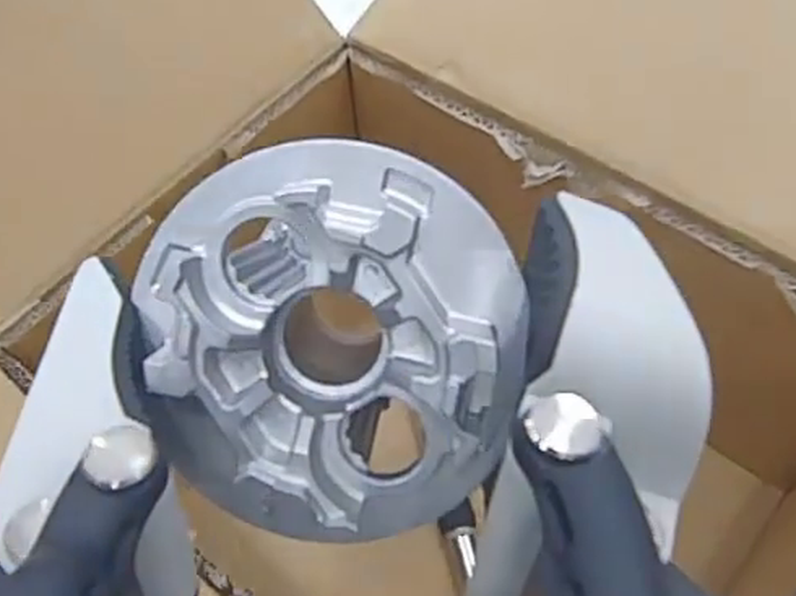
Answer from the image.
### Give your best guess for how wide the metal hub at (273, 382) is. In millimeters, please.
A gripper closing on the metal hub at (273, 382) needs an opening of about 52 millimeters.

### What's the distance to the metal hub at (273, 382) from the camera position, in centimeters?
The range from the camera to the metal hub at (273, 382) is 10.9 centimeters.

